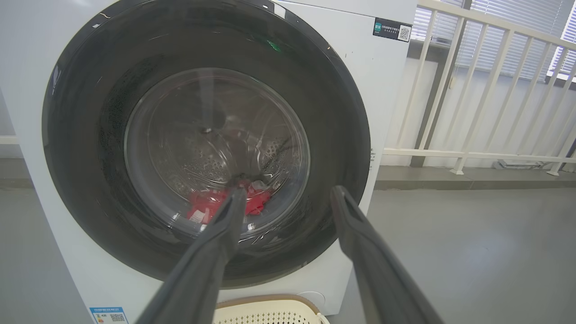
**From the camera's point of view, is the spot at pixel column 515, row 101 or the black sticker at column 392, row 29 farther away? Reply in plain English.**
Probably the spot at pixel column 515, row 101.

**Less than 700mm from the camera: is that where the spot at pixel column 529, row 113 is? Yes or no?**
No.

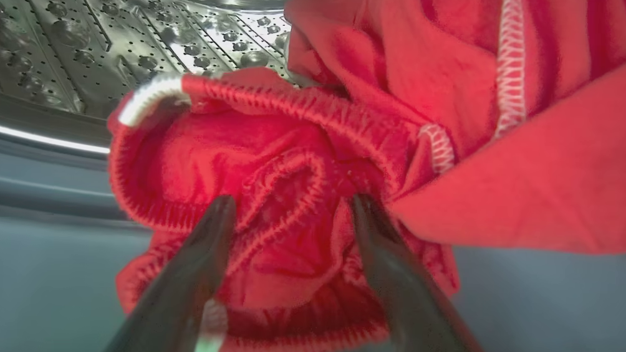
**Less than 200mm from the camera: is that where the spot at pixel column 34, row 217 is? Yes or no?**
Yes.

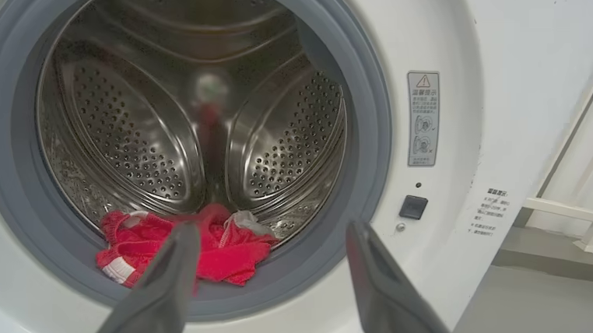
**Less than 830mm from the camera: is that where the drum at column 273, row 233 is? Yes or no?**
Yes.

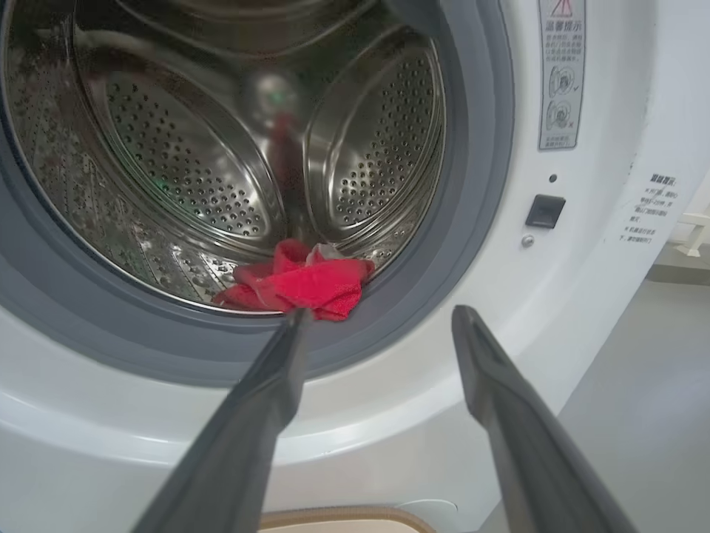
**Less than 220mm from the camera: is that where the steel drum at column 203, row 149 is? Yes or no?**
No.

